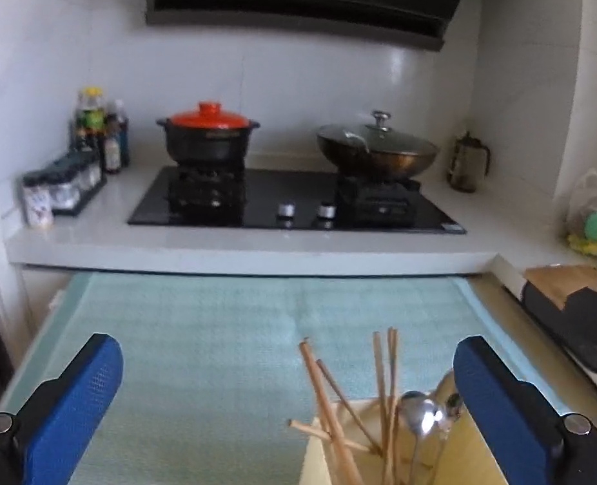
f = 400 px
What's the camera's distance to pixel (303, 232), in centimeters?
79.2
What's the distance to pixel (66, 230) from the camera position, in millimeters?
695
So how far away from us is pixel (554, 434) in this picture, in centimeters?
6.4
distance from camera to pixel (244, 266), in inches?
27.9
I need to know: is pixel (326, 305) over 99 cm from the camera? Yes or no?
no
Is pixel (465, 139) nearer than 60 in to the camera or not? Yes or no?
yes
